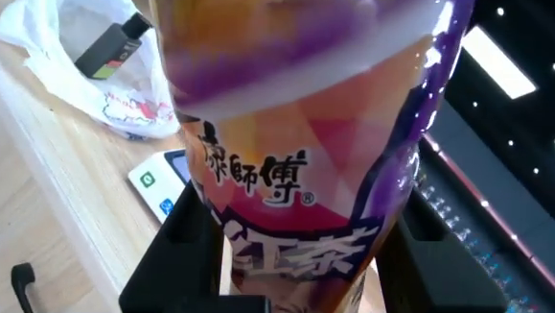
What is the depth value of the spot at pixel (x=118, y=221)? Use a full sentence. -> The spot at pixel (x=118, y=221) has a depth from the camera of 358 millimetres.
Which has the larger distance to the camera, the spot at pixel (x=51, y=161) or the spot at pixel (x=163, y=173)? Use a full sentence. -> Between the spot at pixel (x=51, y=161) and the spot at pixel (x=163, y=173), the one lying at greater depth is the spot at pixel (x=163, y=173).
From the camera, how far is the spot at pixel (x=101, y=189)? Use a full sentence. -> Relative to the camera, the spot at pixel (x=101, y=189) sits at a depth of 370 millimetres.
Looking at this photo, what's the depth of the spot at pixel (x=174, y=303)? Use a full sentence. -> The spot at pixel (x=174, y=303) appears at a camera distance of 63 millimetres.
